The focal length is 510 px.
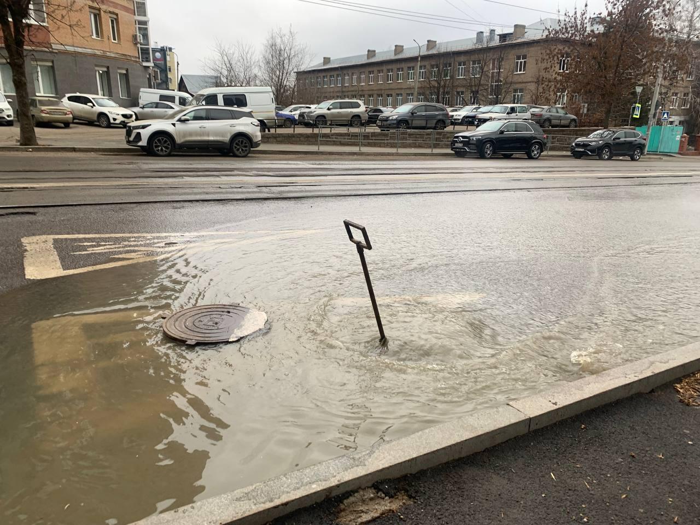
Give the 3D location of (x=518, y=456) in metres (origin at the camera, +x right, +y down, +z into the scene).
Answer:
(0.90, 1.03, 2.73)

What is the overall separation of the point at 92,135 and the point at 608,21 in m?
36.0

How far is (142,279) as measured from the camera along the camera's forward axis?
200 inches

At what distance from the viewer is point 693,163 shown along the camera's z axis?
97.3ft

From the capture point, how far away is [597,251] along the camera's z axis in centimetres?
717

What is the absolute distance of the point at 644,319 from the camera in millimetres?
4734

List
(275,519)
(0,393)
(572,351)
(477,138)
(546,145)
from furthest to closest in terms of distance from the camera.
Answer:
(546,145) → (477,138) → (572,351) → (0,393) → (275,519)

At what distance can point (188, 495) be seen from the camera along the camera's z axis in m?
2.34

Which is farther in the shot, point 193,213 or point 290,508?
point 193,213

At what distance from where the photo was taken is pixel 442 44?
73688 mm

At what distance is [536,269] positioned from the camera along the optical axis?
6.15 meters

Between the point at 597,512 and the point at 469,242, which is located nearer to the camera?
the point at 597,512

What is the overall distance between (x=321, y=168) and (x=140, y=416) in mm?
14271

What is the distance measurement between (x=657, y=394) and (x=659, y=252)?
4585mm

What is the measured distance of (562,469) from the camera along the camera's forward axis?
2645 millimetres

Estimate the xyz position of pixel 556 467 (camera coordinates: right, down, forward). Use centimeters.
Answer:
(107, 106, 266)

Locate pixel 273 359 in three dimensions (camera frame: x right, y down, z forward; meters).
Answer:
(-0.54, 0.69, 3.63)

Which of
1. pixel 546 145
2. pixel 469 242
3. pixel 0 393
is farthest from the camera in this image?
pixel 546 145

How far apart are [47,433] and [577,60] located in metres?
44.3

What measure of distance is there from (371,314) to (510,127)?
74.5 feet

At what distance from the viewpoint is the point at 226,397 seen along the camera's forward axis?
3146 mm

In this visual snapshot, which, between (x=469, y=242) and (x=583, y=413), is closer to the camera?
(x=583, y=413)

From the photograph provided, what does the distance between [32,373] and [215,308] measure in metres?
1.44
